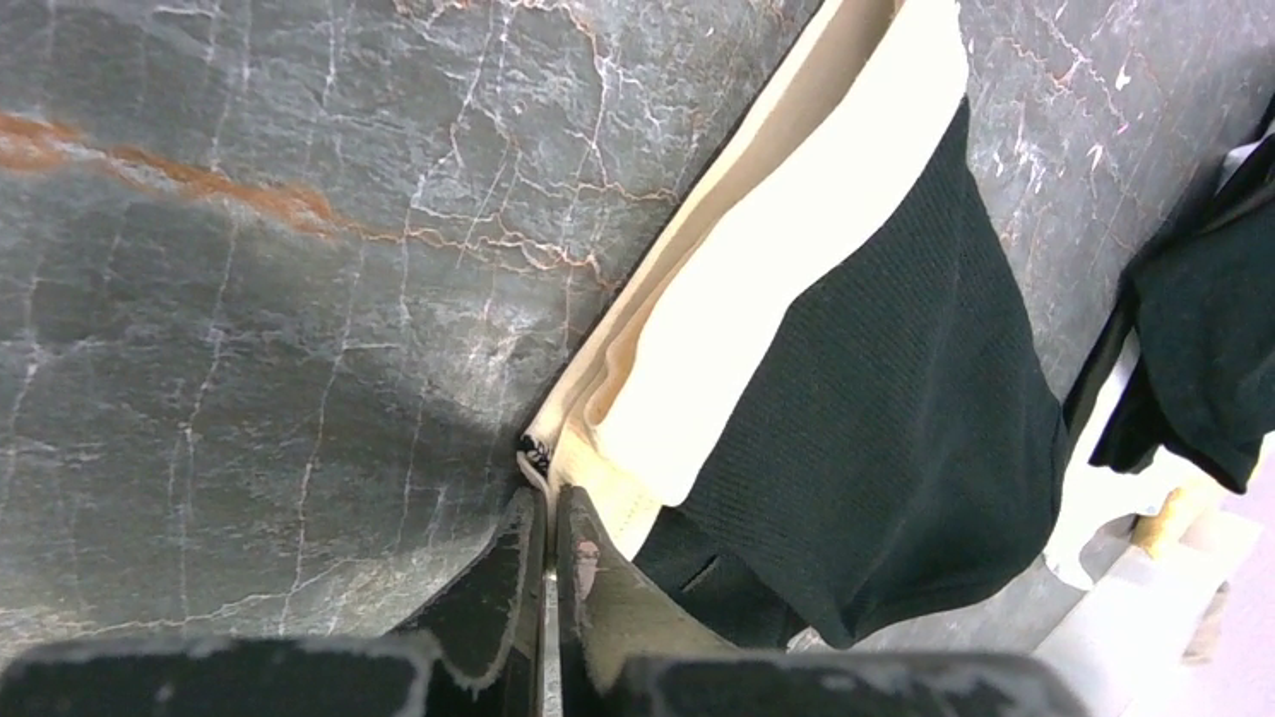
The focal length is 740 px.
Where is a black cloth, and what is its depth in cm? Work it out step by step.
Pixel: (1197, 402)
Opposite edges: (1181, 454), (1234, 173)
Span in the image = sqrt((1234 - 1181)^2 + (454 - 173)^2) = 286 px
True span ≈ 12.6 cm
Depth = focal length * true span / span in the image = 740 * 12.6 / 286 = 32.6 cm
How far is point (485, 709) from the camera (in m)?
0.042
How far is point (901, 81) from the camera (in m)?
0.145
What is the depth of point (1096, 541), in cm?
49.6
